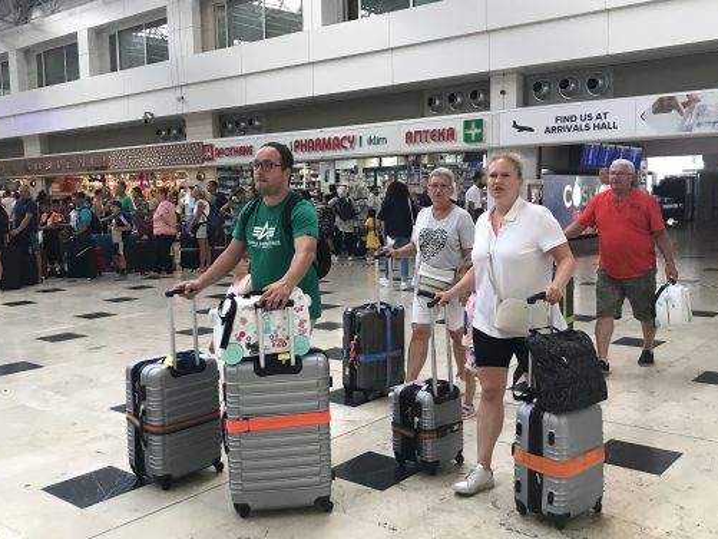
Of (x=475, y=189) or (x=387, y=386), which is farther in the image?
(x=475, y=189)

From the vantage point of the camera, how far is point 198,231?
11610 mm

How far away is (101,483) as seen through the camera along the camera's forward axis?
3114 mm

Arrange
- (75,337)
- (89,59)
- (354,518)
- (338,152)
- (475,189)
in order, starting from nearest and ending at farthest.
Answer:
1. (354,518)
2. (75,337)
3. (475,189)
4. (338,152)
5. (89,59)

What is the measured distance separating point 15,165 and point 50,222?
13.9 metres

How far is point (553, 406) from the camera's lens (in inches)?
98.8

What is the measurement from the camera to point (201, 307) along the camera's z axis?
321 inches

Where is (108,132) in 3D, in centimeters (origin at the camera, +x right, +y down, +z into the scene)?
(-761, -415, 2147)

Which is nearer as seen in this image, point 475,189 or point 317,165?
point 475,189

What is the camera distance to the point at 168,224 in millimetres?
11253

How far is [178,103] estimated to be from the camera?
60.2 feet

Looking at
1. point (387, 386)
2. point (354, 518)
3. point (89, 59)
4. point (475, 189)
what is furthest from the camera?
point (89, 59)

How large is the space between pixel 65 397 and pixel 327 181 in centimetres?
1244

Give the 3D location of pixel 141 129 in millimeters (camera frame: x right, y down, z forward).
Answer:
(-6302, -4043, 20460)

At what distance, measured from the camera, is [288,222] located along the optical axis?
2.92 metres

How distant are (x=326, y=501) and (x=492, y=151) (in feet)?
38.4

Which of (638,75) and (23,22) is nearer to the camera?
(638,75)

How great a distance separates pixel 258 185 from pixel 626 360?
3510 mm

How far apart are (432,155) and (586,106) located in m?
3.58

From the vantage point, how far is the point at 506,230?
9.20 ft

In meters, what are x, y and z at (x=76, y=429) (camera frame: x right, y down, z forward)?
(-1.54, 0.87, 3.86)

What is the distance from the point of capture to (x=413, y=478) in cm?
311

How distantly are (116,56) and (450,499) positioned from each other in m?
20.1
